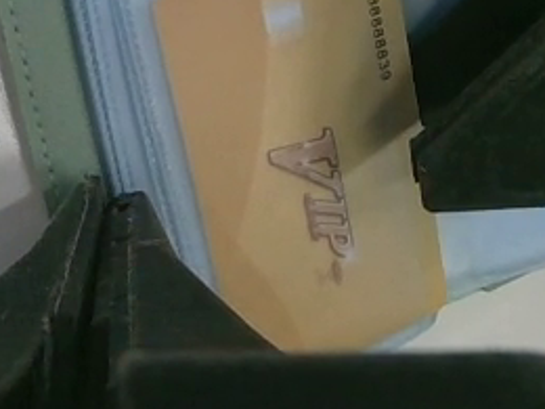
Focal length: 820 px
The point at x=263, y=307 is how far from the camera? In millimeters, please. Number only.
167
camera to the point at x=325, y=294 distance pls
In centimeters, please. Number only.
17.5
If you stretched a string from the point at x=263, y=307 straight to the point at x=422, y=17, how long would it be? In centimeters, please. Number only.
6.8
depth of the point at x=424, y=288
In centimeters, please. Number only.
18.9
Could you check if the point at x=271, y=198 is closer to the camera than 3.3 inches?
no
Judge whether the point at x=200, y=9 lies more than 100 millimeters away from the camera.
yes
